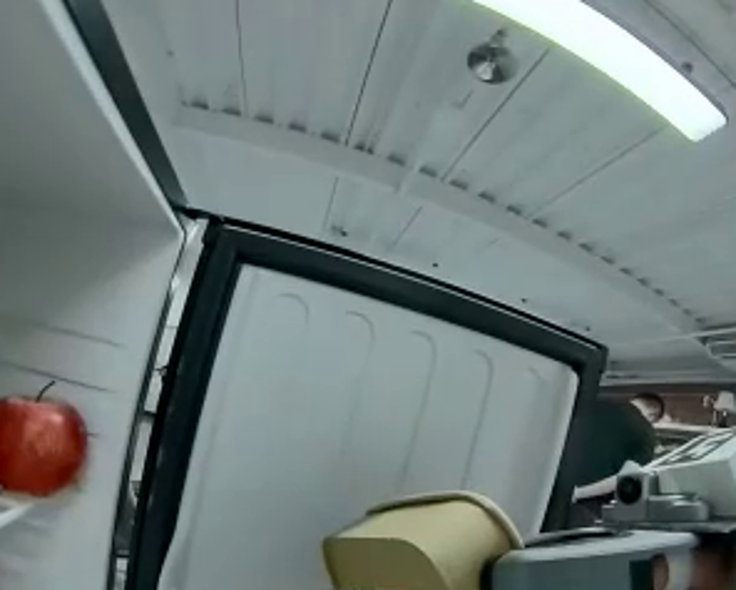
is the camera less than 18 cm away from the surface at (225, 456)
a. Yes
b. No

b.

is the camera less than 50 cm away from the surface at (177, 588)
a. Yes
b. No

a.

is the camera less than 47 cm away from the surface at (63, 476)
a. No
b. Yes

b.

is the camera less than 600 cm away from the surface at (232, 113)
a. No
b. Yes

b.

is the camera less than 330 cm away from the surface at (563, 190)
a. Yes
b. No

a.

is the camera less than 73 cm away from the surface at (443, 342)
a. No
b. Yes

b.

